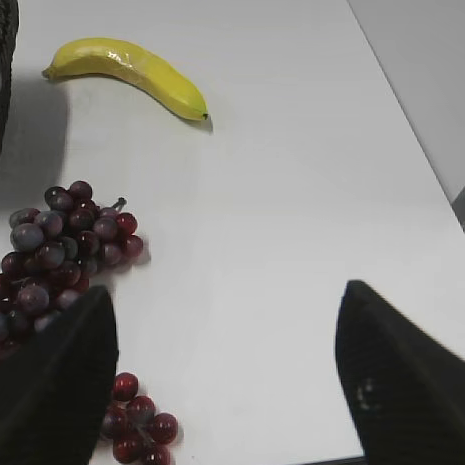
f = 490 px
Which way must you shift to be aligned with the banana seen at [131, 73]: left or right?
left

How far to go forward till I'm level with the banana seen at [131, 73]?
approximately 43.3 centimeters

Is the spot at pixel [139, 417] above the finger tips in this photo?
no

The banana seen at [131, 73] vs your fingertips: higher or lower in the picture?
higher

